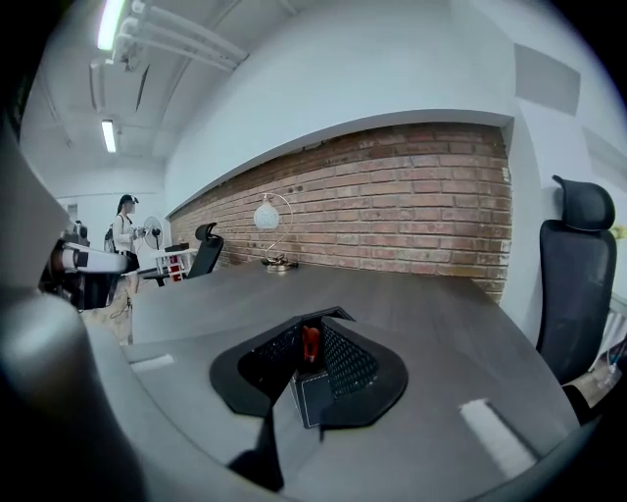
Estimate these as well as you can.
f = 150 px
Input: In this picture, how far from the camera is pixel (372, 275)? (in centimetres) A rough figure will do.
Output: 61
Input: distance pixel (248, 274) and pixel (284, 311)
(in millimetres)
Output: 409
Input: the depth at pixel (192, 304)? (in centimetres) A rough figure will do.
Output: 39
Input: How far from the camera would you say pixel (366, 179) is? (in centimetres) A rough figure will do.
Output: 63
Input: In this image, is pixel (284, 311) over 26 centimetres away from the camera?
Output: Yes.
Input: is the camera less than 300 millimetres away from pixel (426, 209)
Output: No.
